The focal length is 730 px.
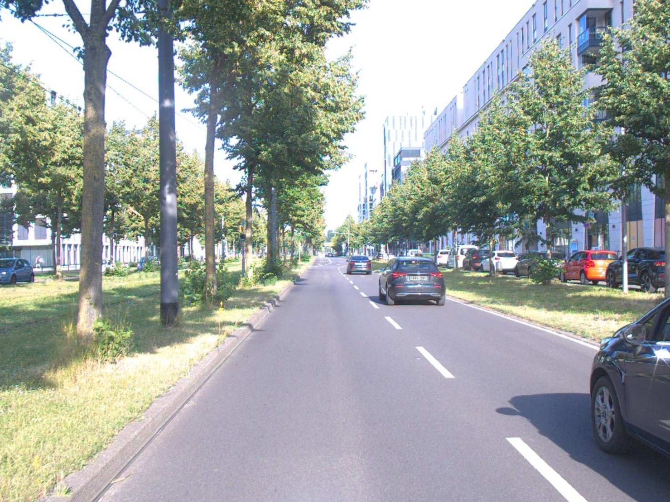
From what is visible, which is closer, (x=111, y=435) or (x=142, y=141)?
(x=111, y=435)

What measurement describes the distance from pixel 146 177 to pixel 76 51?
3941 centimetres

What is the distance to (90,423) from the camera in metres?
5.85

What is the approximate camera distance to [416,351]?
37.3 ft

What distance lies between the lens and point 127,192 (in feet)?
156

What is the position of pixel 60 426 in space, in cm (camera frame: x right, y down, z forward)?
(-220, 134, 586)

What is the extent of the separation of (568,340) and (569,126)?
1650cm

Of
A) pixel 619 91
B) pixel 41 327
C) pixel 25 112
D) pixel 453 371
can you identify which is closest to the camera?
pixel 453 371

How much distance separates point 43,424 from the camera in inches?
237

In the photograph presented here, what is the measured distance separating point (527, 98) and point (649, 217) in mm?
24913

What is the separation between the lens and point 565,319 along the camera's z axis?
1557cm

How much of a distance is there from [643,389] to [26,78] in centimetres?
2935

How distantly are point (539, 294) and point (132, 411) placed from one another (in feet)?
65.0

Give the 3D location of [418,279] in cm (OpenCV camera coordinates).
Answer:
(239, 77, 2099)

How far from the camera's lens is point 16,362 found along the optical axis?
32.5 ft

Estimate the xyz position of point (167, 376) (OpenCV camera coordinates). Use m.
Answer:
(-1.84, 1.31, 8.02)

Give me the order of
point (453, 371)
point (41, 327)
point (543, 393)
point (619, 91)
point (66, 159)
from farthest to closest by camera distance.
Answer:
point (66, 159) > point (619, 91) > point (41, 327) > point (453, 371) > point (543, 393)

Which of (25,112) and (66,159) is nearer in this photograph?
(25,112)

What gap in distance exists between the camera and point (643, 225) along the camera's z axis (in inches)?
1975

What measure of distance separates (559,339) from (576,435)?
281 inches

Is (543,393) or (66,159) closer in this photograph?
(543,393)

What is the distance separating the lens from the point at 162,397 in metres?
6.99

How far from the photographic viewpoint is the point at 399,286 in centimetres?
2090
